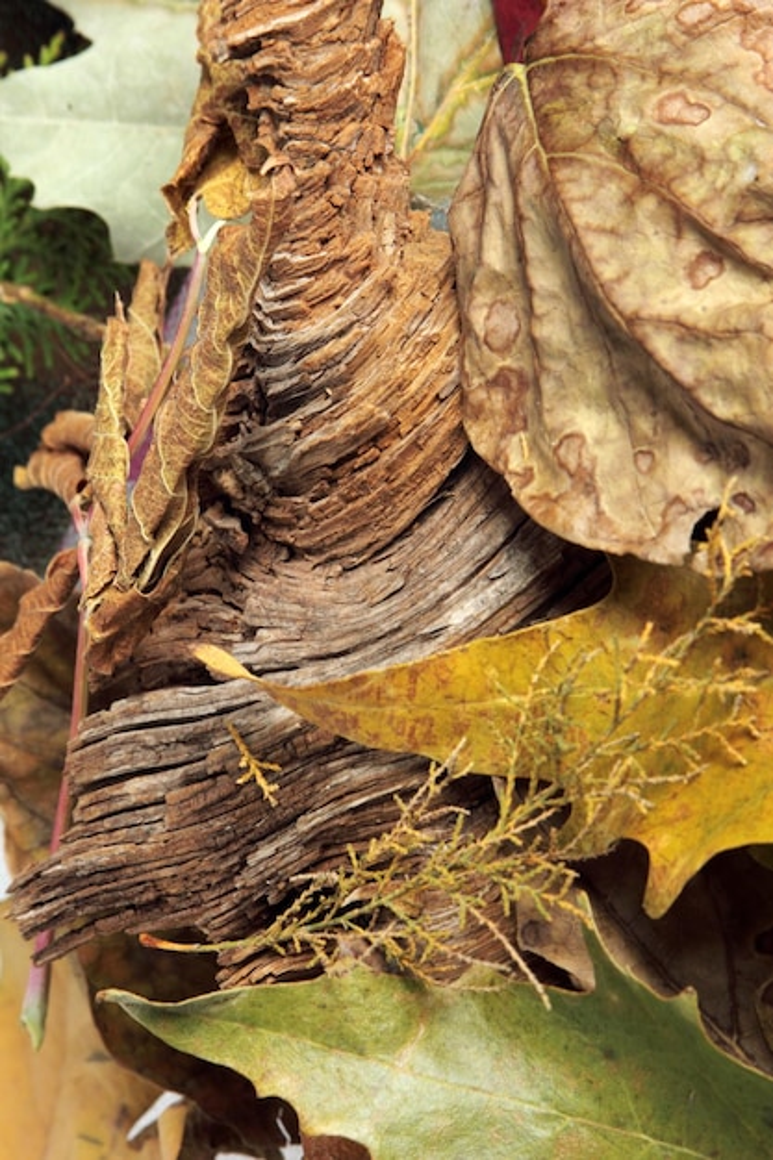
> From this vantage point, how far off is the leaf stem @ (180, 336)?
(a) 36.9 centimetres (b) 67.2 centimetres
a
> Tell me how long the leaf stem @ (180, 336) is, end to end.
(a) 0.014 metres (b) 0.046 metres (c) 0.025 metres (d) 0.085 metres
b
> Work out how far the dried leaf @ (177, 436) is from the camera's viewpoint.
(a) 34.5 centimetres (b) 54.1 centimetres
a
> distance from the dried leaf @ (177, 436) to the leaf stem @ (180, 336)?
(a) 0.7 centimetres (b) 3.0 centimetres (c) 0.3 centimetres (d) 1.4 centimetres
b
